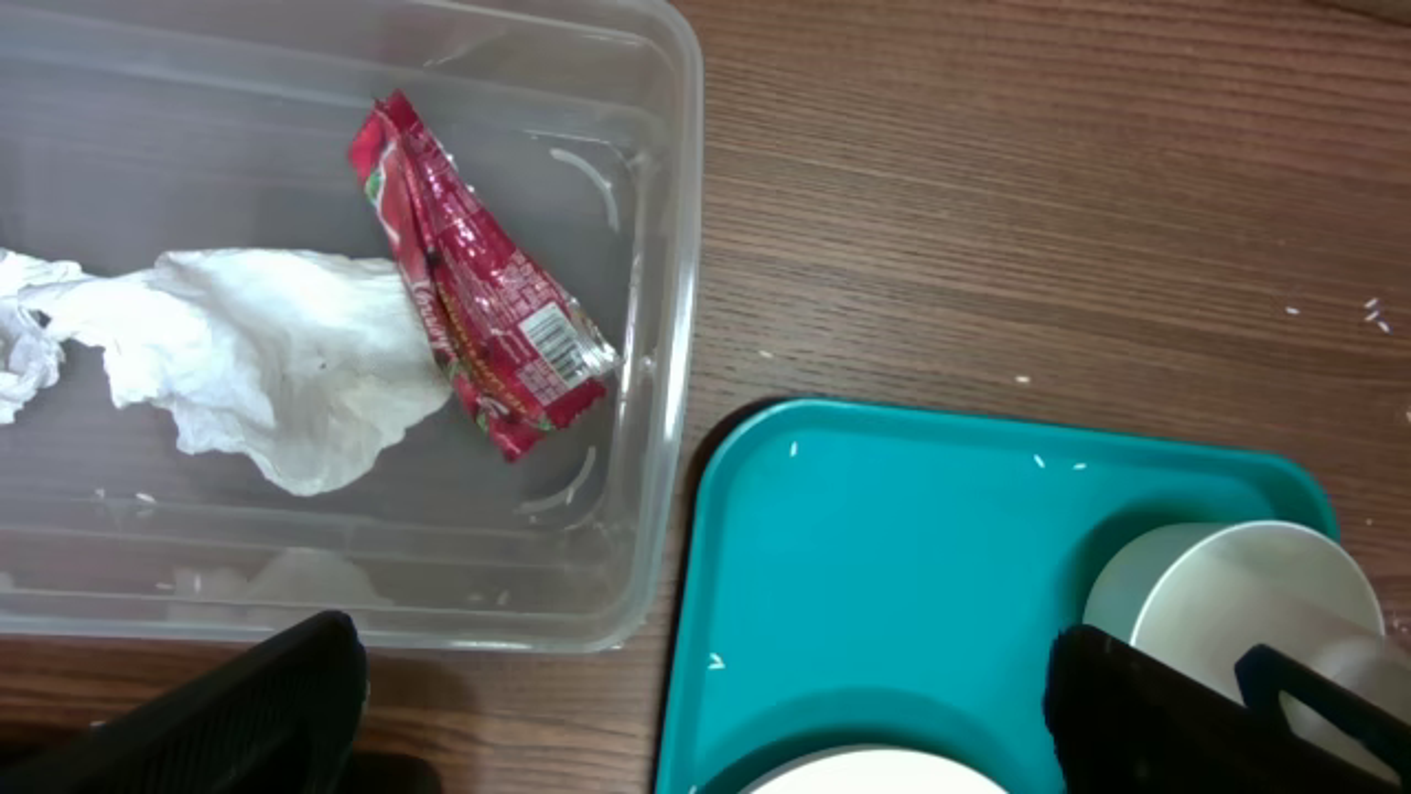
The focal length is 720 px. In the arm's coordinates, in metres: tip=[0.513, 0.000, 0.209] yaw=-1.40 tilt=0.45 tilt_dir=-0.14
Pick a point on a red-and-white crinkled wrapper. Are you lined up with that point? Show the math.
Red-and-white crinkled wrapper: at (525, 356)
Spot straight below the gripper: (648, 507)
Error right in the image ≈ -0.043 m
Error up in the image ≈ 0.046 m
Image right, in the arm's axes = (cos(yaw), sin(yaw)) = (cos(-1.40), sin(-1.40)) = (0.170, -0.985)
Image up, in the arm's axes = (-sin(yaw), cos(yaw)) = (0.985, 0.170)
Move = error right × image right + error up × image up = -0.043 × (0.170, -0.985) + 0.046 × (0.985, 0.170) = (0.038, 0.050) m
Target = tip + move = (0.513, 0.000) + (0.038, 0.050) = (0.551, 0.050) m
Length of the move = √(0.038² + 0.050²) = 0.063 m
Lined up (within 0.02 m)? 0.063 ≥ 0.02, so no
